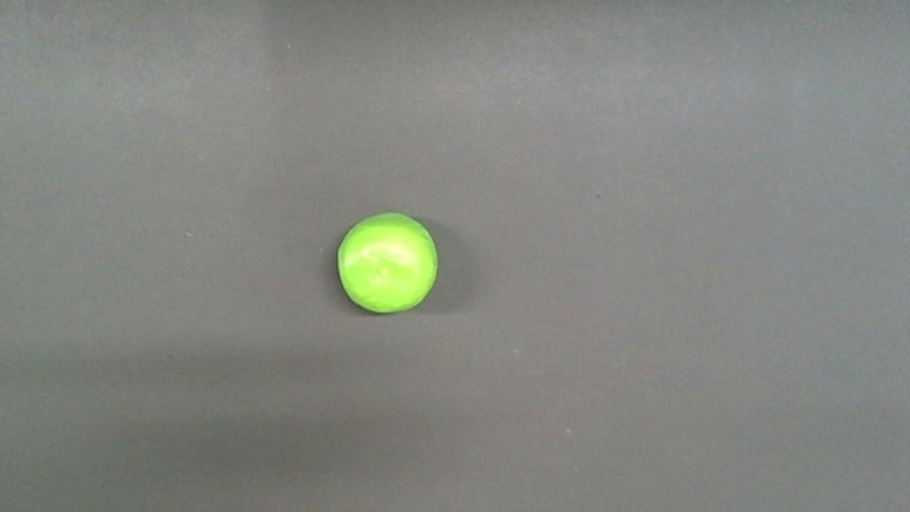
The real width of the apple near <385, 261> is roughly 7.6 cm.
The apple near <385, 261> lies at roughly 49.4 cm from the camera.
